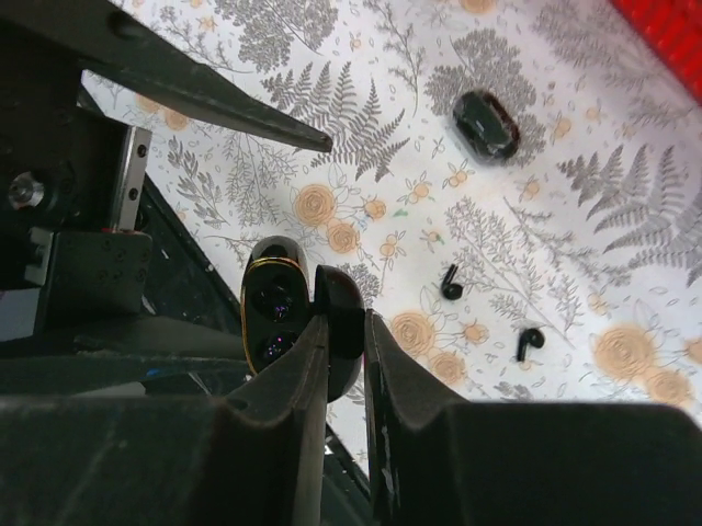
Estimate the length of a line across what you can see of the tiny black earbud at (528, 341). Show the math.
Physical size ~ 2.3 cm
Edges: (518, 350), (540, 333)
Size in pixels = sqrt((540 - 518)**2 + (350 - 333)**2) = 28 px
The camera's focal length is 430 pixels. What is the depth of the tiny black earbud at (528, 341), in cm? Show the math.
Depth = focal length * physical size / size in pixels = 430 * 2.3 / 28 = 35.3 cm
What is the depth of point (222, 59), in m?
0.432
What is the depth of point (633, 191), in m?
0.352
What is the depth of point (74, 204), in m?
0.180
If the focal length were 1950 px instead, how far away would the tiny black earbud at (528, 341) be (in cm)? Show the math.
Depth = focal length * physical size / size in pixels = 1950 * 2.3 / 28 = 160.2 cm
